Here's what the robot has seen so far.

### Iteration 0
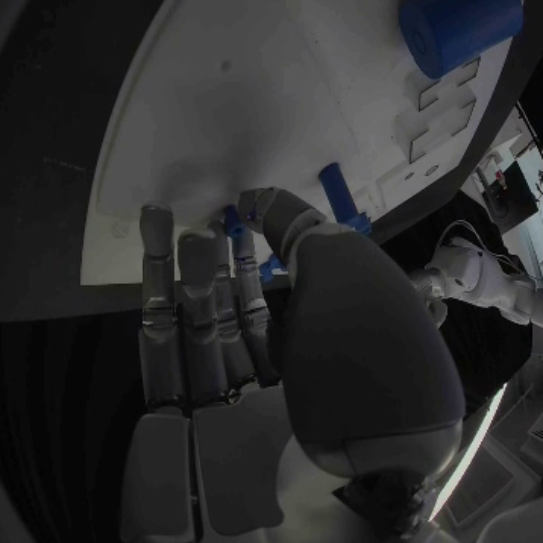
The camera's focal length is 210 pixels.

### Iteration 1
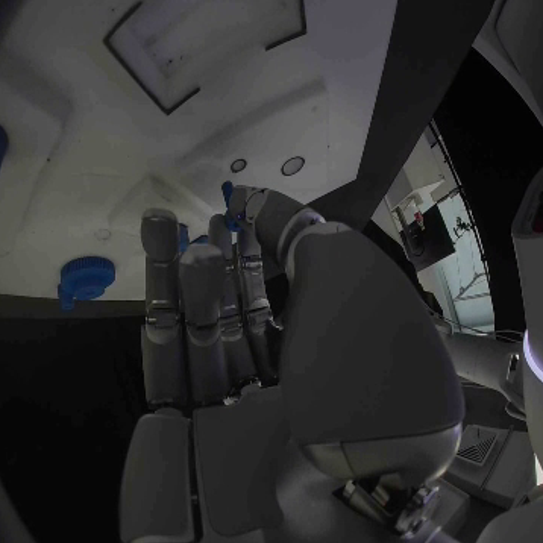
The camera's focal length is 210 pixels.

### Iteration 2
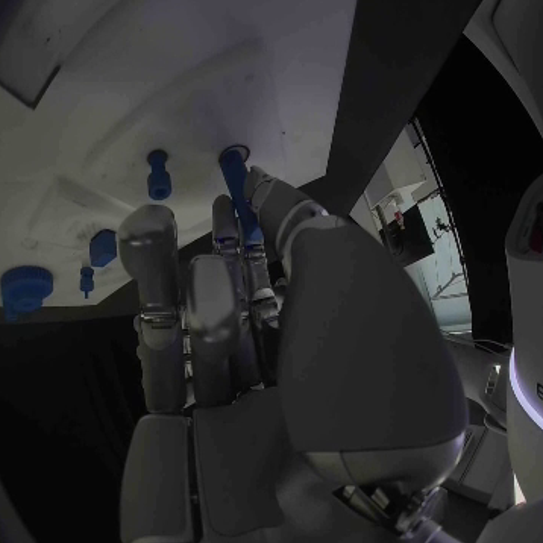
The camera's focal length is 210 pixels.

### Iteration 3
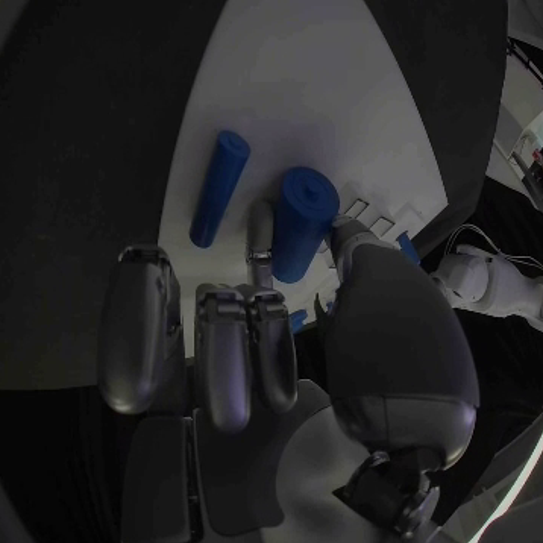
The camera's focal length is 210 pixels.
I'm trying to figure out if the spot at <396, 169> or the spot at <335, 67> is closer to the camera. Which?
Pretty sure it's the spot at <335, 67>.

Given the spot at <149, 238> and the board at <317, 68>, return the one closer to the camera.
The board at <317, 68> is nearer.

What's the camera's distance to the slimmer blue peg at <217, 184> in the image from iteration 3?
That's 7.9 centimetres.

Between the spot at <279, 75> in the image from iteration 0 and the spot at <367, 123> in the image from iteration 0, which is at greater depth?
Probably the spot at <367, 123> in the image from iteration 0.

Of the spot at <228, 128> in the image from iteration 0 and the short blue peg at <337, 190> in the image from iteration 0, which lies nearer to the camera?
Closer: the spot at <228, 128> in the image from iteration 0

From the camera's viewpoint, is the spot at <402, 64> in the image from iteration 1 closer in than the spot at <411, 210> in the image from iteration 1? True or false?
true

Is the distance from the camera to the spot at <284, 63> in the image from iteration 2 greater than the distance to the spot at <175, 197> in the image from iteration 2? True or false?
false

